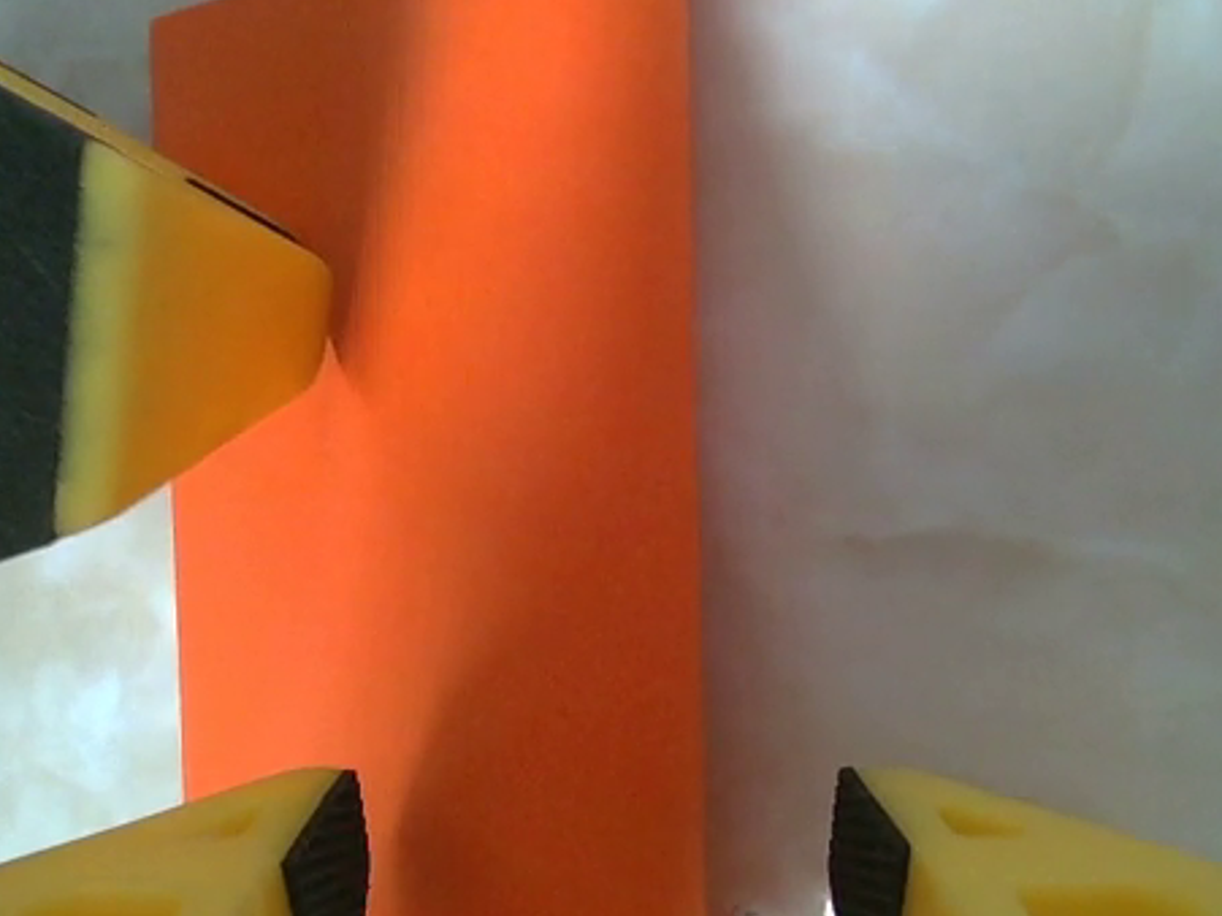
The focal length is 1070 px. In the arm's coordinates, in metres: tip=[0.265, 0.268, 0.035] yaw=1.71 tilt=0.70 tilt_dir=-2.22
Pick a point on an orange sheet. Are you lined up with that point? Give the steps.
Orange sheet: at (440, 575)
Going straight down, the gripper lands at: (695, 764)
Error right in the picture ≈ -0.028 m
Error up in the picture ≈ 0.018 m
Picture right, in the arm's axes = (cos(yaw), sin(yaw)) = (cos(1.71), sin(1.71)) = (-0.139, 0.990)
Picture up, in the arm's axes = (-sin(yaw), cos(yaw)) = (-0.990, -0.139)
Move = error right · picture right + error up · picture up = -0.028 · (-0.139, 0.990) + 0.018 · (-0.990, -0.139) = (-0.014, -0.030) m
Goal = tip + move = (0.265, 0.268) + (-0.014, -0.030) = (0.251, 0.238) m
Length of the move = √((-0.014)² + (-0.030)²) = 0.033 m
Lined up (within 0.02 m)? 0.033 ≥ 0.02, so no
